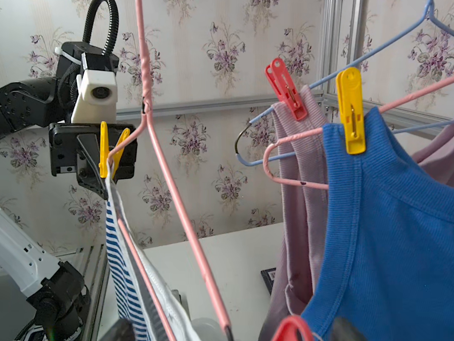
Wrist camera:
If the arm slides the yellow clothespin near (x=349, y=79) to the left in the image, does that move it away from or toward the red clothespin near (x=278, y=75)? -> Toward.
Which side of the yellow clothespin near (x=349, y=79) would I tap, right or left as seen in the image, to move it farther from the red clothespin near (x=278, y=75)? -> Left.
